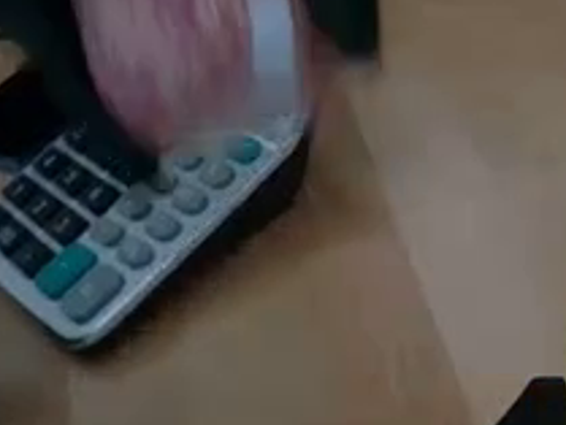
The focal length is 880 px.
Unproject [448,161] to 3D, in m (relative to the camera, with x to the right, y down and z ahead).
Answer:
(0.067, -0.021, 0.350)

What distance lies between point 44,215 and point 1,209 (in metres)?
0.025

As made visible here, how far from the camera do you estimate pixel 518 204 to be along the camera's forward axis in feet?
1.035

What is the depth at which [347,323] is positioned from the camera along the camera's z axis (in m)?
0.302

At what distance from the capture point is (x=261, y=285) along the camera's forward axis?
0.333 metres

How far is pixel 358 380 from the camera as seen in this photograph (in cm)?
28.2

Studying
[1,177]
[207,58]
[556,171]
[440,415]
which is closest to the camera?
[207,58]

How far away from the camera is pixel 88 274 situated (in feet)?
1.131

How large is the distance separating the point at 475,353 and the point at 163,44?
138 mm

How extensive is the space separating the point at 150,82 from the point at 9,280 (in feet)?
0.608

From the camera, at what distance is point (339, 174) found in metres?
0.368

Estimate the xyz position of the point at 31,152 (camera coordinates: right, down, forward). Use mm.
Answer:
(-114, -27, 451)

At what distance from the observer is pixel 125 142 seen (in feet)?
0.736

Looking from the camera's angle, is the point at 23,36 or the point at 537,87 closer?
the point at 23,36

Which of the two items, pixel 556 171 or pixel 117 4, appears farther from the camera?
pixel 556 171

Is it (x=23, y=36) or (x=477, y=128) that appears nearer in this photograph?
(x=23, y=36)

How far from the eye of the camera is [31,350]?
35.2cm

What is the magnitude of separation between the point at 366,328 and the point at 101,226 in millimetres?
119

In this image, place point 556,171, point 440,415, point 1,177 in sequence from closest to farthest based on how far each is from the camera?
point 440,415, point 556,171, point 1,177

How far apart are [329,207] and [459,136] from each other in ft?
0.201

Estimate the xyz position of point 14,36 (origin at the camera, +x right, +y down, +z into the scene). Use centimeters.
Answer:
(-6.2, -4.2, 23.1)

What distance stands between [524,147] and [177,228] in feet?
0.446

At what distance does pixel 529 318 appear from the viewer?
27.4 centimetres
